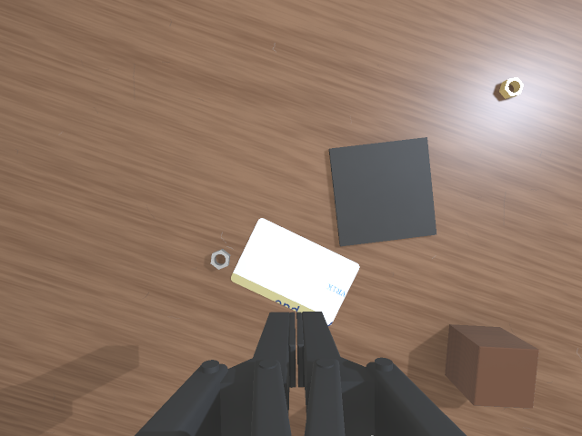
* **the tile at <383, 192> range from camera:** 9.9 in
* **the block at <491, 366> range from camera:** 8.8 in
* **the card at <294, 271> range from camera:** 10.1 in
* **the nut at <215, 262> range from camera:** 9.9 in
* **the surface at <243, 219> range from camera:** 10.0 in
* **the surface at <569, 183> range from camera:** 10.2 in
* **est. distance the tile at <383, 192> to the block at <491, 366>:** 5.4 in
